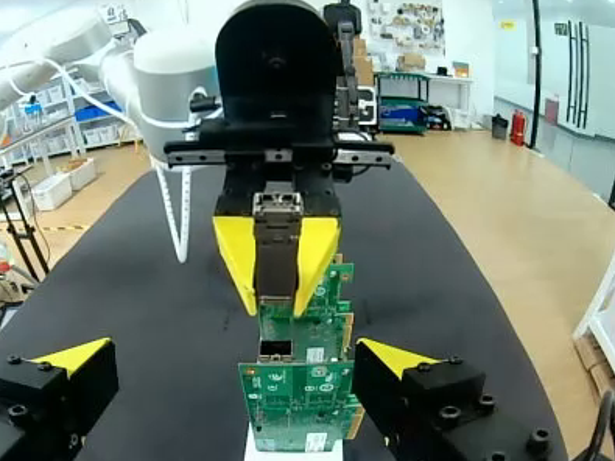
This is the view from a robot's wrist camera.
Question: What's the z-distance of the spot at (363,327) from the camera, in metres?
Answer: 0.353 metres

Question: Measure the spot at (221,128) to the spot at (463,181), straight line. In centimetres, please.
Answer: 279.4 centimetres

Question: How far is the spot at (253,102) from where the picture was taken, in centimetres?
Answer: 17.4 centimetres

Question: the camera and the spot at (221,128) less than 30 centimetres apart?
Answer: yes

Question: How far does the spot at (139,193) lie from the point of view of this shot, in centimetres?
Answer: 67.9 centimetres

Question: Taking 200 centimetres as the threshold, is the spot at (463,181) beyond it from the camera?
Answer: yes

